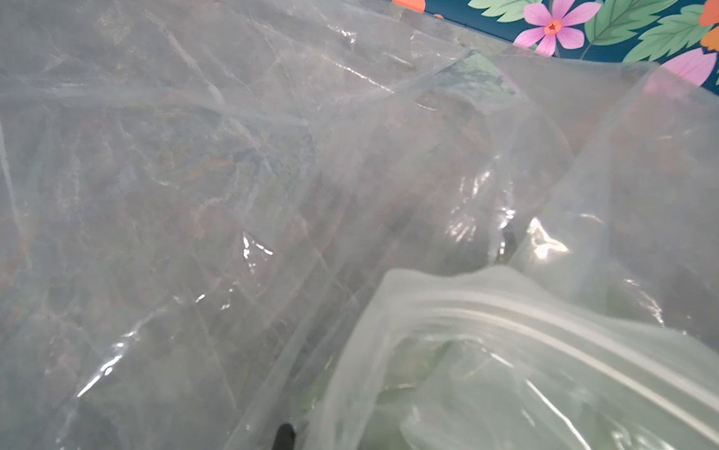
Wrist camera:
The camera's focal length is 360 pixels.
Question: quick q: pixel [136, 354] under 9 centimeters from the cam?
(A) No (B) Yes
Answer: (A) No

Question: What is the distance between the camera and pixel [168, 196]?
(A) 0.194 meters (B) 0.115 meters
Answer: (A) 0.194 meters

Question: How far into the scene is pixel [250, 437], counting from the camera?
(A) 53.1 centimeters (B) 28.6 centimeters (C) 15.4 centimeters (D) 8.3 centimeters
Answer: (C) 15.4 centimeters

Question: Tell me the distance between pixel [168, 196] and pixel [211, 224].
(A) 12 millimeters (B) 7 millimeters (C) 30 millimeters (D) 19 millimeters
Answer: (C) 30 millimeters

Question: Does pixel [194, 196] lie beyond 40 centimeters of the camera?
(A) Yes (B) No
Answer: (B) No

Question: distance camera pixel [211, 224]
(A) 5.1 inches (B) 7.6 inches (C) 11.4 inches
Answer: (B) 7.6 inches

